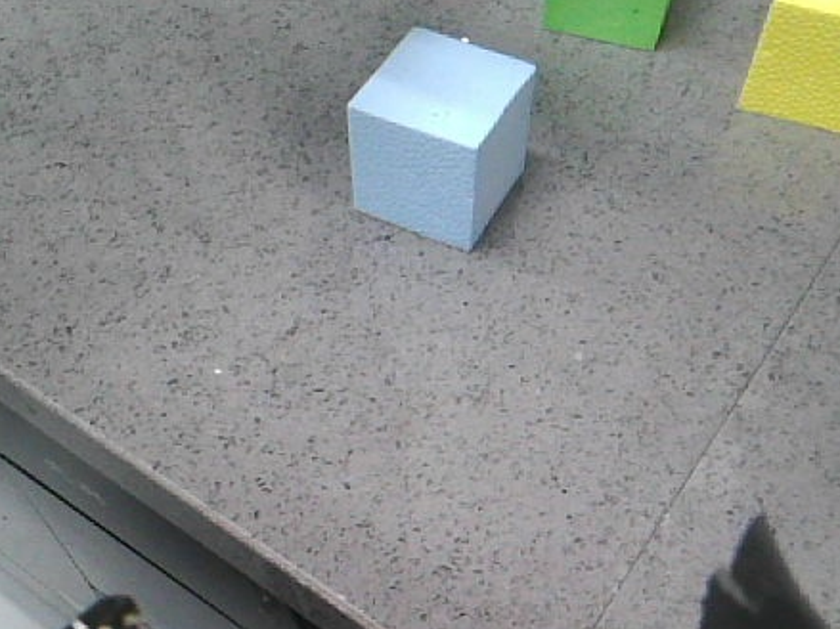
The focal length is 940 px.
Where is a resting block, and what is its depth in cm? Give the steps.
Pixel: (441, 134)
Edge pixels: (404, 228), (470, 42)
Span in pixels = √((470 − 404)² + (228 − 42)²) = 197 px
Actual span ≈ 8.3 cm
Distance from the camera = focal length × actual span / span in pixels = 940 × 8.3 / 197 = 39.6 cm
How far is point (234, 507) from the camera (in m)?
0.35
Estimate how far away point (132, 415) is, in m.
0.37
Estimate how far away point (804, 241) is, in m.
0.42
